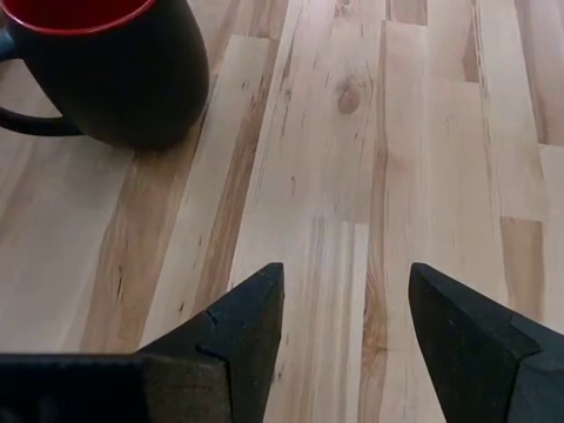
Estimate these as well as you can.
Prompt: The spot at pixel (134, 133) to the spot at pixel (186, 282), how far, in meters? Reply in plain English.
Response: Looks like 0.103 meters.

Prompt: I want to know how far the spot at pixel (134, 133) is from the camera. (in meters) Reply in plain English.
Response: About 0.257 meters.

Prompt: I need to know which is nearer the camera, the spot at pixel (558, 125) or the spot at pixel (444, 363). Reply in plain English.
Response: That's the spot at pixel (444, 363).

Prompt: camera to the spot at pixel (243, 344) distance pls
(in meters) Reply in plain English.
Response: Approximately 0.067 meters.

Prompt: the depth at the spot at pixel (93, 153), in meters? Reply in plain English.
Response: About 0.292 meters from the camera.

Prompt: Find the distance between the spot at pixel (186, 282) and the camera. (in meters) Reply in plain English.
Response: Its depth is about 0.249 meters.

